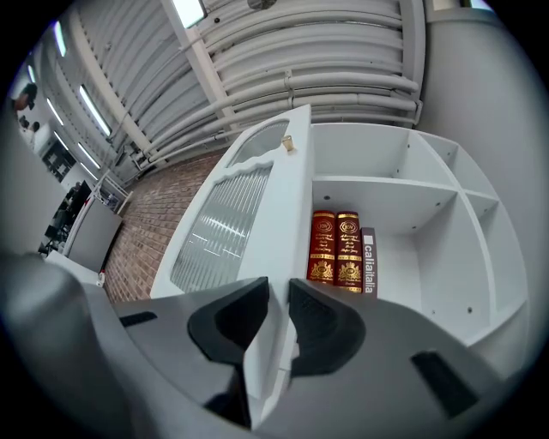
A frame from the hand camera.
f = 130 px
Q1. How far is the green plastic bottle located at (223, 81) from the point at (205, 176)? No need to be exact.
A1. Not in the image.

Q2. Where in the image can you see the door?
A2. (231, 231)

